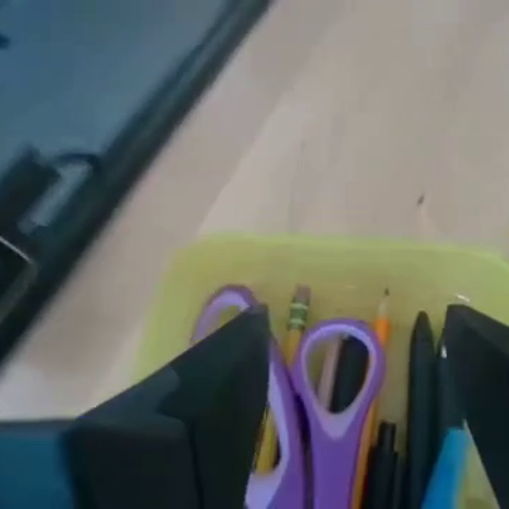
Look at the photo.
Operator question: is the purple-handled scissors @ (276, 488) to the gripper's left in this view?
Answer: Yes
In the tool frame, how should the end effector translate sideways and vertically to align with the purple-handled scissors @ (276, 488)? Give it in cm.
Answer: Left: 2.5 cm, down: 7.1 cm
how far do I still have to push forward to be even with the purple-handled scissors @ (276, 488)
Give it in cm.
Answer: About 1.9 cm
